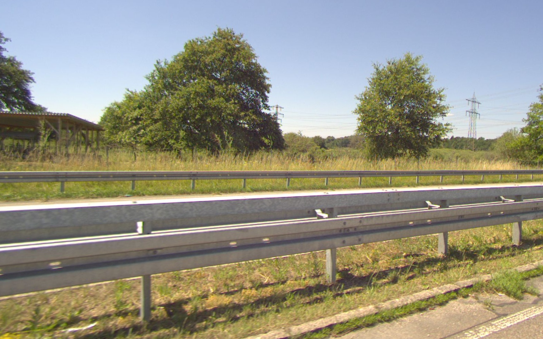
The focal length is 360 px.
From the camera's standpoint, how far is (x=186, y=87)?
32.5 m

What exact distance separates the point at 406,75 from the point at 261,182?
21.1 m

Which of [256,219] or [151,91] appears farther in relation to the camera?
[151,91]

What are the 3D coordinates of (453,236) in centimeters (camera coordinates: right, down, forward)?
(311, 111, 600)

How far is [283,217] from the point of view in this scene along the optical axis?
169 inches

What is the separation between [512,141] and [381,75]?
32125mm

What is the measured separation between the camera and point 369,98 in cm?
3069

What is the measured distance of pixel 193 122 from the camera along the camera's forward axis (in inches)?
1512

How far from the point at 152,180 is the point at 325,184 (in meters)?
7.01

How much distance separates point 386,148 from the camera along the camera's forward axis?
98.4 feet

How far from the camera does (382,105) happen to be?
28.5m

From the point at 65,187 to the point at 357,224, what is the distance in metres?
11.3

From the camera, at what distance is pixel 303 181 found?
54.8ft

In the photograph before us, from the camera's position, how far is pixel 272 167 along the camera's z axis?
667 inches

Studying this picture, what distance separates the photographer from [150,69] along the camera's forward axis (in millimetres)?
36568

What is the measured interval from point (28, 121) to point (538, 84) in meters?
64.1

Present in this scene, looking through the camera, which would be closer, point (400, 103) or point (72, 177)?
point (72, 177)

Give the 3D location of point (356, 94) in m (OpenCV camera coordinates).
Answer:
(8.01, -6.85, 33.45)

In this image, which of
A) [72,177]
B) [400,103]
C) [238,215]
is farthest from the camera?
[400,103]

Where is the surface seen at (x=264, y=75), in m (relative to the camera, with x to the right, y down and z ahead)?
(-0.68, -9.39, 37.44)

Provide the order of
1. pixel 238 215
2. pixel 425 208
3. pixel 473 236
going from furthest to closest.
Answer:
pixel 473 236
pixel 425 208
pixel 238 215

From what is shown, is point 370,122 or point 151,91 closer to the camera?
point 370,122

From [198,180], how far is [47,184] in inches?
197
